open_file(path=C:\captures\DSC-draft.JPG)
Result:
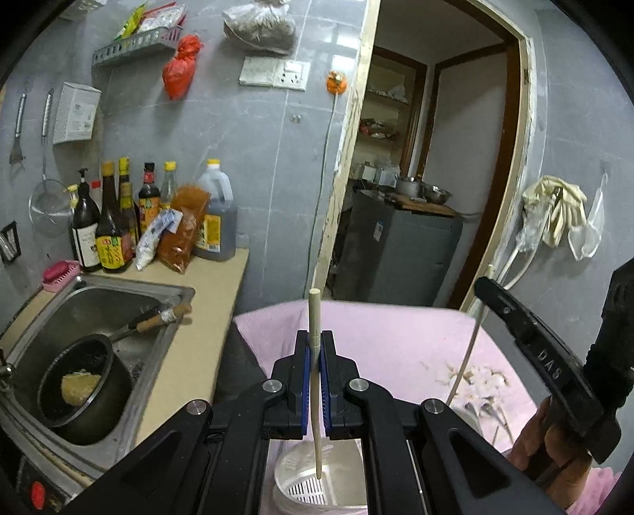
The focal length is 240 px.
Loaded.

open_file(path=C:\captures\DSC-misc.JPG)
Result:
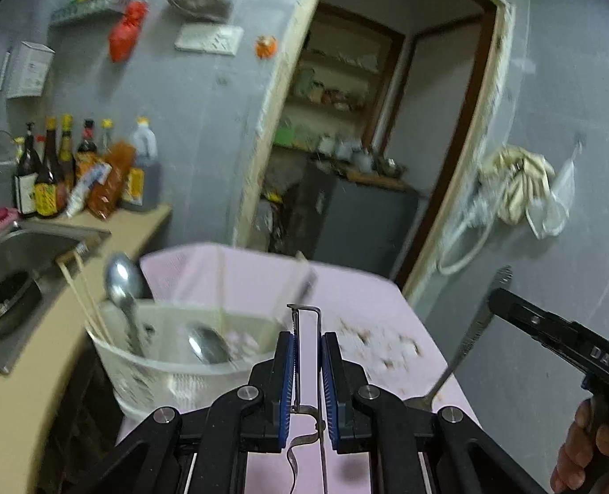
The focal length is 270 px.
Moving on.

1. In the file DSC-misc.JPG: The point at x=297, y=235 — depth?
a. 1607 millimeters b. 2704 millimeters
a. 1607 millimeters
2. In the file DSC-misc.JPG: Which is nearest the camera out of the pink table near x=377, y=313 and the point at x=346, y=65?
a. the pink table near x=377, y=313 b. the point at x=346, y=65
a. the pink table near x=377, y=313
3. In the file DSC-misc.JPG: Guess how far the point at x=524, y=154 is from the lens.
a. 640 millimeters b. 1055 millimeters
a. 640 millimeters
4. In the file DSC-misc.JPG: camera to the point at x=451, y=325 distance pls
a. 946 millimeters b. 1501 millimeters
a. 946 millimeters
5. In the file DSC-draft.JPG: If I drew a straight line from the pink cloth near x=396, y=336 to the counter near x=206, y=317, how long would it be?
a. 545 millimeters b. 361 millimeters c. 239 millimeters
b. 361 millimeters
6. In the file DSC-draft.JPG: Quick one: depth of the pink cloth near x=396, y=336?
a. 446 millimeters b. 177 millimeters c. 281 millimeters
a. 446 millimeters
